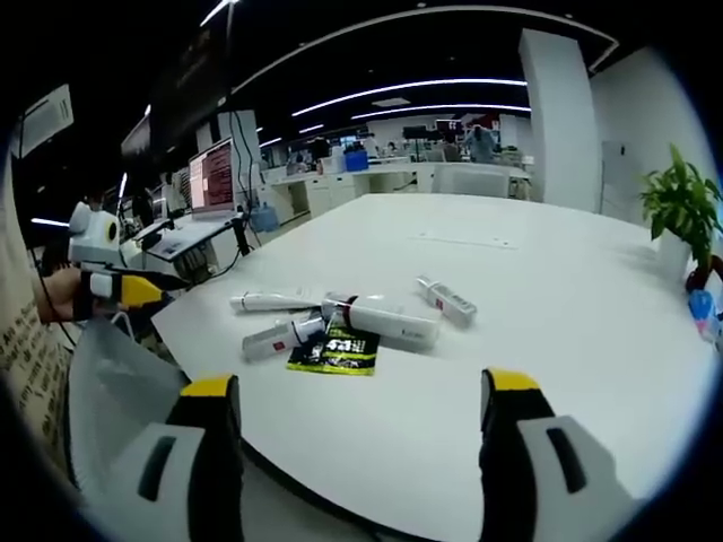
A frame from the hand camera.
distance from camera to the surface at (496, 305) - 32.8 cm
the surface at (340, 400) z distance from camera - 23.3 cm
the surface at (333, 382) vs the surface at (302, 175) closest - the surface at (333, 382)
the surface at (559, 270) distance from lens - 37.0 cm
